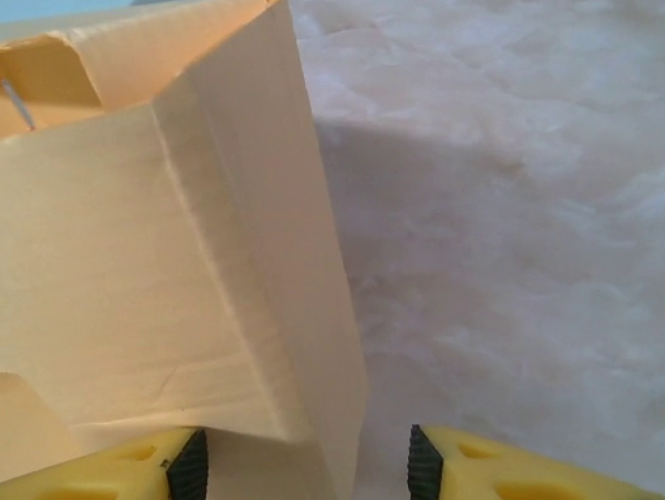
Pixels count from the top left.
the box near (149, 266) z distance from camera:
7.2 cm
the spot at pixel (191, 358) z distance from camera:
8.1 cm
the spot at pixel (112, 307) z distance from camera:
7.6 cm
the spot at pixel (657, 73) z distance from camera:
25.7 cm
the spot at pixel (26, 294) z distance from camera:
7.4 cm
the spot at pixel (519, 413) z distance from camera:
17.7 cm
the spot at pixel (185, 479) depth (from camera):
8.1 cm
